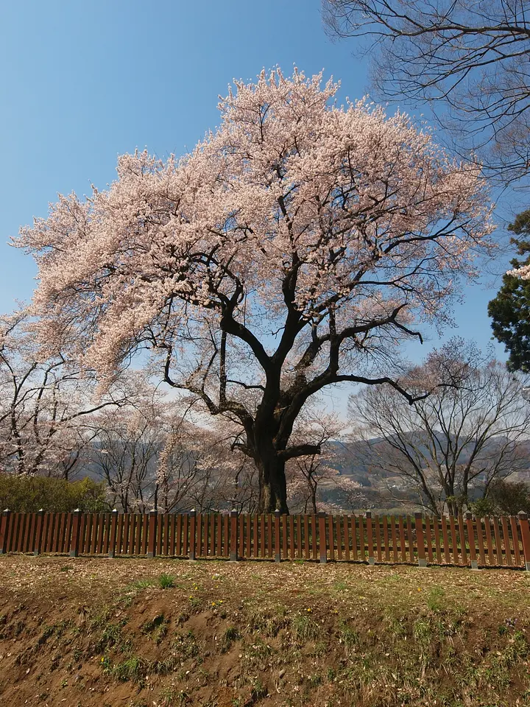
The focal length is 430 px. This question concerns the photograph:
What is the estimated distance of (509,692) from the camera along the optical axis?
4719 mm

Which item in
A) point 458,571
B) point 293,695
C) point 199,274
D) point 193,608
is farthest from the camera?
point 199,274

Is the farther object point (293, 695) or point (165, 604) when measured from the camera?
point (165, 604)

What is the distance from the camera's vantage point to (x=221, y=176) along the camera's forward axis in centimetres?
1617

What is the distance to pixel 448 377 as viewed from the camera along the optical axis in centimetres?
1919

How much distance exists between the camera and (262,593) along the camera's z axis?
6.72m

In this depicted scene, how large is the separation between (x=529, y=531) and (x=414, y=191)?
10.2 metres

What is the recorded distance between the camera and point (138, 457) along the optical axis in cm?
2745

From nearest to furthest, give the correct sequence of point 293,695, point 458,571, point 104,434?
point 293,695 < point 458,571 < point 104,434

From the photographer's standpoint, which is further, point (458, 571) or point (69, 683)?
point (458, 571)

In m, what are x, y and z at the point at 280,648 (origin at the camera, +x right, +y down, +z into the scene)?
(0.19, 3.80, 5.60)

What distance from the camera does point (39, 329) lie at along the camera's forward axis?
587 inches

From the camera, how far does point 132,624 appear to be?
632 cm

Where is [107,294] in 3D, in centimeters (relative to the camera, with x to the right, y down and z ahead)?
(-510, -189, 1402)

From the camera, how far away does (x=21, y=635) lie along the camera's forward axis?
6.61m

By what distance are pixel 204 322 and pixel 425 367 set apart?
1032 cm

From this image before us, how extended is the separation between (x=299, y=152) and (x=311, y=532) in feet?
38.8

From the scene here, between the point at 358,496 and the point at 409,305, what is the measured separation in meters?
19.5

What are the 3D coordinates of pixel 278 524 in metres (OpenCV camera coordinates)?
(0.29, 3.59, 9.10)

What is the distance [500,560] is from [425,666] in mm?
3938

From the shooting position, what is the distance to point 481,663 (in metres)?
5.04

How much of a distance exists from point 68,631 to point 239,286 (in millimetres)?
9852

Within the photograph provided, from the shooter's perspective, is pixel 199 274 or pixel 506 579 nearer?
pixel 506 579
